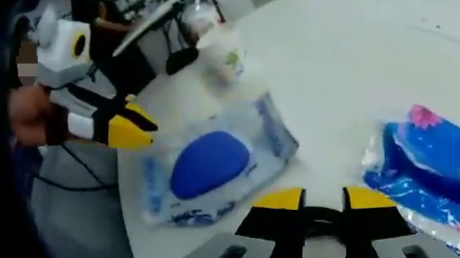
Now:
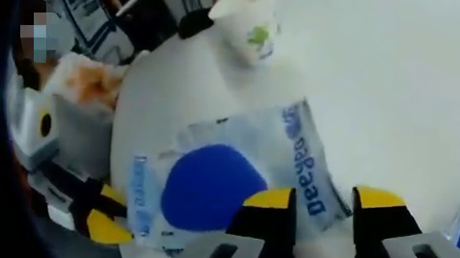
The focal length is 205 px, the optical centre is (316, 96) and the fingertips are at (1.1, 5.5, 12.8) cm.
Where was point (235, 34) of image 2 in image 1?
[216, 58]
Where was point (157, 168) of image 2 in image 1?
[164, 161]
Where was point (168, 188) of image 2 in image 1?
[175, 171]
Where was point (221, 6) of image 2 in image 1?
[203, 40]
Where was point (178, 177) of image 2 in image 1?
[184, 160]
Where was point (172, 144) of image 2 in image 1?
[175, 143]
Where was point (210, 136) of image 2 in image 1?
[205, 128]
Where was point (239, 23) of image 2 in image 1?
[218, 49]
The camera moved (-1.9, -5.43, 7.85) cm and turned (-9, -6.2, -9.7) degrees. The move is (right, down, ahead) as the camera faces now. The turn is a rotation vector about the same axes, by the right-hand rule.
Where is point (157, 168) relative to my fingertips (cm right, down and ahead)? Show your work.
In image 1: (164, 161)
Lens distortion: too large to triangulate
Depth ~ 15.3 cm
Right of the camera ~ -16.3 cm
Down from the camera ~ 7.4 cm
Offset = (right, down, depth) - fingertips = (-16.3, 7.4, 15.3) - (1.1, 5.5, 12.8) = (-17.4, 1.9, 2.5) cm
Between the fingers? no
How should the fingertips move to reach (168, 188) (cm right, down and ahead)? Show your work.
In image 1: (175, 171)
Lens distortion: too large to triangulate
Depth ~ 13.8 cm
Right of the camera ~ -13.7 cm
Down from the camera ~ 8.5 cm
Offset = (right, down, depth) - fingertips = (-13.7, 8.5, 13.8) - (1.1, 5.5, 12.8) = (-14.8, 3.0, 1.0) cm
Between the fingers? no
